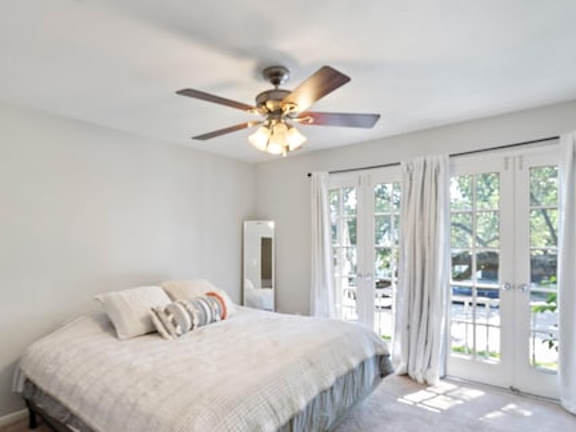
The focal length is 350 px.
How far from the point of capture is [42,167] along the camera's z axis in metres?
2.84

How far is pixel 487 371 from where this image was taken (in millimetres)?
3215

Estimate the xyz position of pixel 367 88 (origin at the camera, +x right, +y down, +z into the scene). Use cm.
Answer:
(56, -91, 259)

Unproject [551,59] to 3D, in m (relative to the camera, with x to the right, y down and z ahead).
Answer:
(1.60, -0.95, 2.24)

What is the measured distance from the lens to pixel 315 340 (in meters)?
2.37

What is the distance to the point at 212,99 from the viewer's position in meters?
1.94

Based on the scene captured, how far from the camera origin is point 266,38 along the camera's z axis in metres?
1.90

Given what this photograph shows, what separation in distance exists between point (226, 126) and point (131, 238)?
4.72 feet

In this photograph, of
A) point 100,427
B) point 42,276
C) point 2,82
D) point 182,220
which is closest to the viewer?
point 100,427

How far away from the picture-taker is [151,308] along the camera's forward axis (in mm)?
2696

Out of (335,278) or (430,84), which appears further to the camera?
(335,278)

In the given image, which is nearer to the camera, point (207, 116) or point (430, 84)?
point (430, 84)

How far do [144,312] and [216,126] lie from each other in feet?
5.86

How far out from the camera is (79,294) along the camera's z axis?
300 cm

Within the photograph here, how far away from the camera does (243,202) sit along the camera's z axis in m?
4.72

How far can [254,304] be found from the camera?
449cm

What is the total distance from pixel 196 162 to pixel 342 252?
2.02m

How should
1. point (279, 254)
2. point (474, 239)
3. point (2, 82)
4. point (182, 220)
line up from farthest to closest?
point (279, 254) → point (182, 220) → point (474, 239) → point (2, 82)

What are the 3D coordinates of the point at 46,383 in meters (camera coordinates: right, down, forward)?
(-1.51, 1.04, 2.09)

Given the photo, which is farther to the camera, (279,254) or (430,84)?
(279,254)

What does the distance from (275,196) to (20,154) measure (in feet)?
9.10

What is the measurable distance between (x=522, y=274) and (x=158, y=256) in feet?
11.3

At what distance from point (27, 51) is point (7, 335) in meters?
2.05
